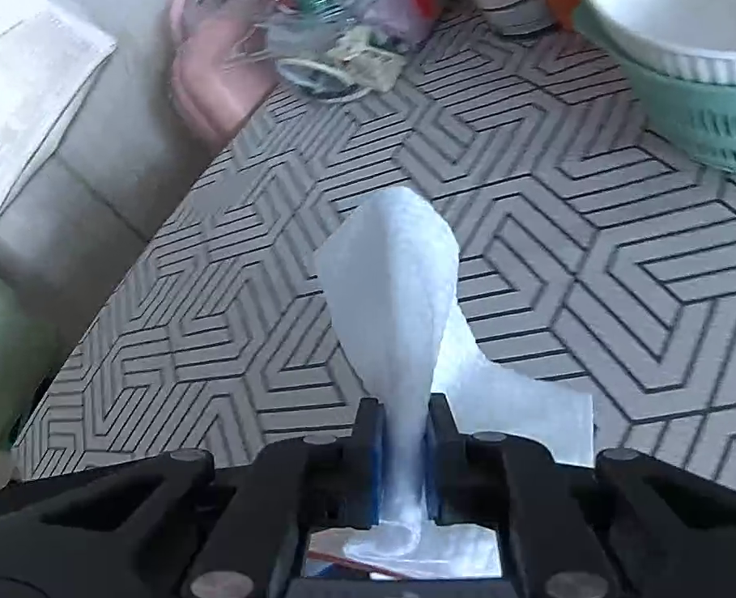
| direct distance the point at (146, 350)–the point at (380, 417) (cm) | 36.3 |
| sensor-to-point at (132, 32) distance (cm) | 79.3 |
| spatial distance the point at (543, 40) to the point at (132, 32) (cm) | 65.7 |
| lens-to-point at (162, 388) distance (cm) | 41.0 |
